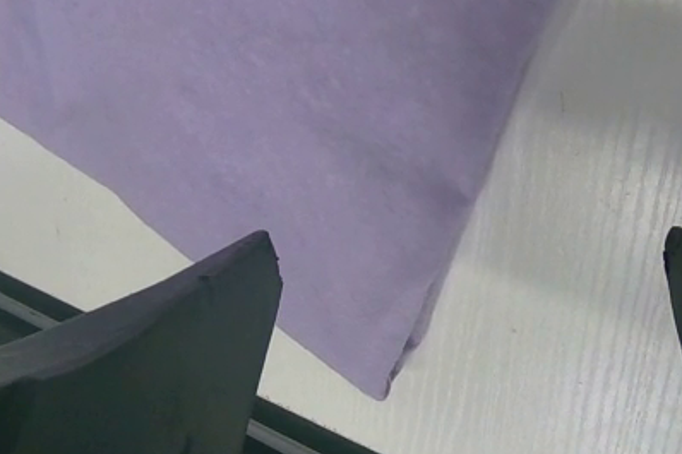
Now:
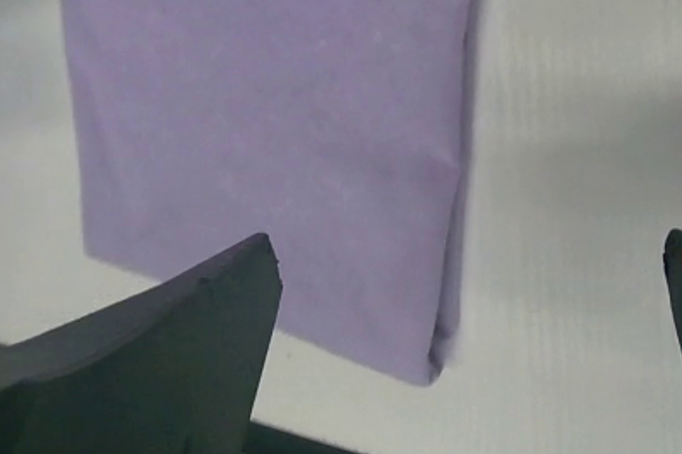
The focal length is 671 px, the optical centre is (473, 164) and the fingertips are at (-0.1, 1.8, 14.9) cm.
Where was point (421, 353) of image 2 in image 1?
[383, 371]
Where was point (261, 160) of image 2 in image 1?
[229, 103]
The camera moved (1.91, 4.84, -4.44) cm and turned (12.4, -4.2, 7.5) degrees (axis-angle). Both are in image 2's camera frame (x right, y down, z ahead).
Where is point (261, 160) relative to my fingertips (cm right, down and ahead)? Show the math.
Match in image 1: (229, 103)
Lens distortion: small
Without the rotation = (229, 103) rotated by (-12.4, 4.2, -7.5) degrees = (285, 277)
Disparity in y = 277 - 160 = 117 px
Pixels from centre = 277 - 164 = 113 px
Depth = (focal length × move down - pixels from centre × move ahead) / disparity = (671 × 4.84 - 113 × (-4.44)) / 117 = (3247.64 - (-501.72)) / 117 = 3749.36 / 117 = 32.0 cm
Right of the camera = (x - centre x) × depth / focal length = (261 - 473) × 32.0 / 671 = -10.1 cm
Down from the camera = (y - centre y) × depth / focal length = (160 - 164) × 32.0 / 671 = -0.2 cm
From the fingertips = (right, down, depth) - fingertips = (-10.1, -0.2, 32.0) - (-0.1, 1.8, 14.9) = (-10.0, -2.0, 17.1) cm
If I closed now, would that point be between the fingertips? no
